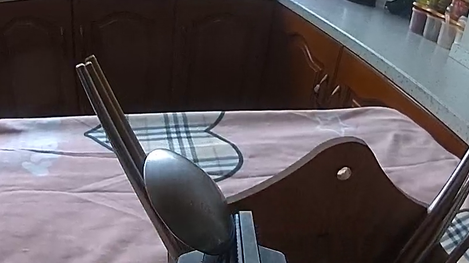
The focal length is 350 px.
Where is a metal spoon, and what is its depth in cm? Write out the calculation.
Pixel: (186, 200)
Opposite edges: (149, 154), (227, 250)
Span in pixels = √((227 − 149)² + (250 − 154)²) = 124 px
Real span ≈ 3.4 cm
Distance = focal length × real span ÷ span in pixels = 350 × 3.4 ÷ 124 = 9.6 cm
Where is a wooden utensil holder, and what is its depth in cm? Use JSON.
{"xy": [324, 209], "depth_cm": 15.2}
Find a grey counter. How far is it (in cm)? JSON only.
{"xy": [358, 26], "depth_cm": 90.5}
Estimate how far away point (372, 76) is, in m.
0.725
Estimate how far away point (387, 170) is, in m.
0.431
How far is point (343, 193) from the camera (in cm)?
15.0
